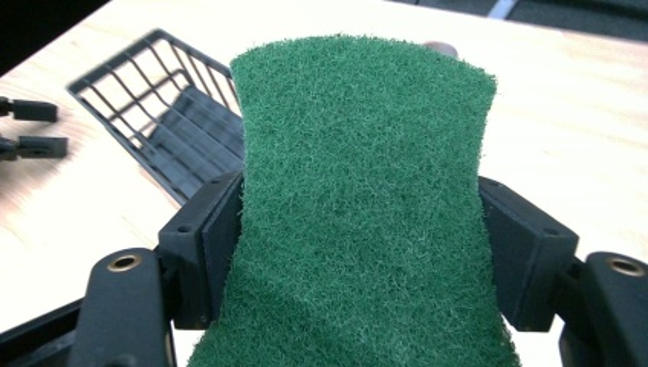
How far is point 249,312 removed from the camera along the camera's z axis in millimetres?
73

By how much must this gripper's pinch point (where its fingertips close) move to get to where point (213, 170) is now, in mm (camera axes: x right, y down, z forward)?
(-104, -17, 174)

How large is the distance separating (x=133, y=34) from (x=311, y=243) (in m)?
0.551

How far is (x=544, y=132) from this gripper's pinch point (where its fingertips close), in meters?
0.264

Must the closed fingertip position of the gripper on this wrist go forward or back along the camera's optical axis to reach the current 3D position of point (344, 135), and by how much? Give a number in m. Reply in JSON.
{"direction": "back", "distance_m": 0.035}

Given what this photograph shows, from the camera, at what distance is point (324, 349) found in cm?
6.9

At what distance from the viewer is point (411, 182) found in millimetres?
76

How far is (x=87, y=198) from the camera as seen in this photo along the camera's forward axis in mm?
331

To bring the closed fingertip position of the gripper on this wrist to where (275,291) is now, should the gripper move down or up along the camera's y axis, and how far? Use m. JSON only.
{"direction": "down", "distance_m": 0.017}

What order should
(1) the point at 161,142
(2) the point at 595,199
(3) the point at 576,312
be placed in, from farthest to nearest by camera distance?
(1) the point at 161,142 → (2) the point at 595,199 → (3) the point at 576,312

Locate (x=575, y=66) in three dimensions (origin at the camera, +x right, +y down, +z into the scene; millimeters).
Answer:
(251, -116, 328)

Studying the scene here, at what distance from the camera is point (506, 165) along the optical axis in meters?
0.279

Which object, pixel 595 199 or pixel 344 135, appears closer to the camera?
pixel 344 135

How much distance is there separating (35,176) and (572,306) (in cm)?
46.8

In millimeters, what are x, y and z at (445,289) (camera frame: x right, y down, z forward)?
(27, 23, 72)

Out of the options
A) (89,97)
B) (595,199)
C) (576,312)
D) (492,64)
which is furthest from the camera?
(89,97)

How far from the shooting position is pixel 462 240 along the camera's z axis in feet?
0.248

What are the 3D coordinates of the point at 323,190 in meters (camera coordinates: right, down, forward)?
(0.000, 0.002, 0.076)

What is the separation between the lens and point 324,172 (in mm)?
77

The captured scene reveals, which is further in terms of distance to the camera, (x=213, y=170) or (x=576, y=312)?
(x=213, y=170)

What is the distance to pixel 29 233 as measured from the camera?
31.8cm

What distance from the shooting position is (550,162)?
27.4 centimetres

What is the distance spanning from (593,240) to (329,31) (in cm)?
35.1

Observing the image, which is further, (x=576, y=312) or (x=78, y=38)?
(x=78, y=38)

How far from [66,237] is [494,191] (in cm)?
36.5
